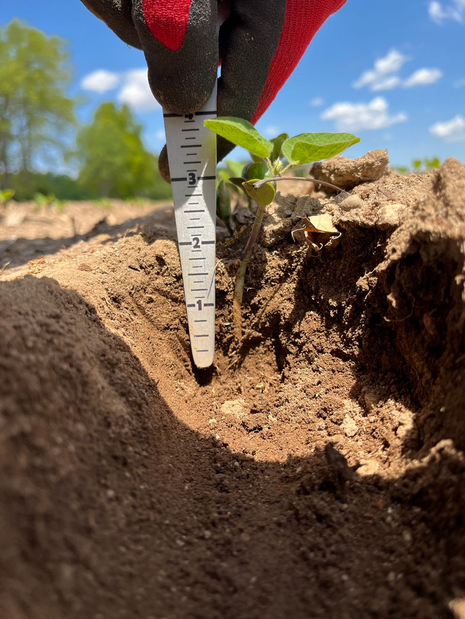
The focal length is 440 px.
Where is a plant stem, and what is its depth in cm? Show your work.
Location: (242, 273)
Edge pixels: (236, 338), (258, 206)
Span in the image = √((258 - 236)² + (338 - 206)²) = 134 px
True span ≈ 6.1 cm
Distance from the camera = focal length × true span / span in the image = 440 × 6.1 / 134 = 20.0 cm
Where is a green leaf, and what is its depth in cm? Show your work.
Location: (316, 146)
Edge pixels: (283, 152), (360, 138)
Span in the image = √((360 - 283)² + (152 - 138)²) = 78 px
True span ≈ 3.0 cm
Distance from the camera = focal length × true span / span in the image = 440 × 3.0 / 78 = 16.9 cm
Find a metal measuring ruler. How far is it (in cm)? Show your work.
Location: (195, 218)
Edge pixels: (203, 367), (215, 85)
Span in the image = √((215 - 203)² + (367 - 85)²) = 282 px
True span ≈ 12.7 cm
Distance from the camera = focal length × true span / span in the image = 440 × 12.7 / 282 = 19.8 cm
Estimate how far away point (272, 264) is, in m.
0.198
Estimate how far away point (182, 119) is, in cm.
19.2
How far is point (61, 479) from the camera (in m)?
0.106
